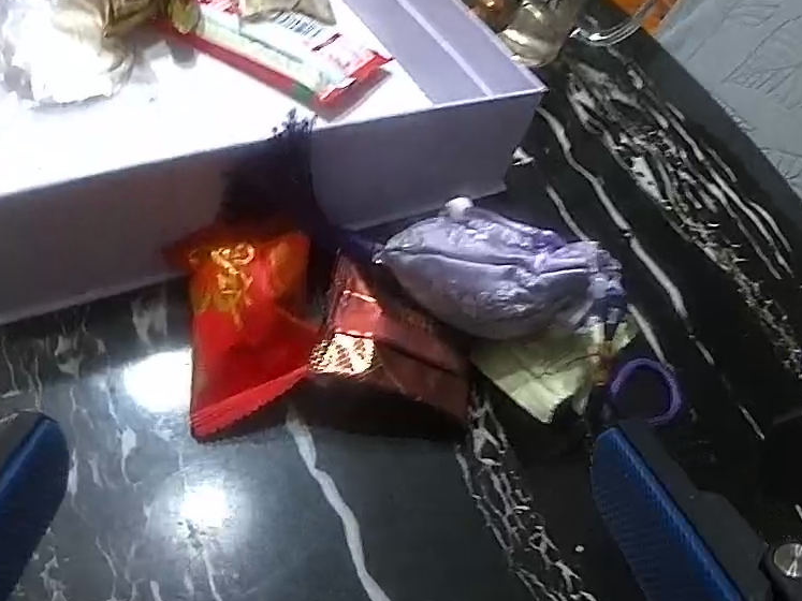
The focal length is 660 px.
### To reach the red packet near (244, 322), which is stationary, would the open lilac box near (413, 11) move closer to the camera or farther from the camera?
Closer

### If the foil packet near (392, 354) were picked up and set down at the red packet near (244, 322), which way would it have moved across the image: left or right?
Left

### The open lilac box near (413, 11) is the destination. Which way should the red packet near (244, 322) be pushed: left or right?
Right

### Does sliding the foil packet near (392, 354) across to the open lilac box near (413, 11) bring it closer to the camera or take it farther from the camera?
Farther

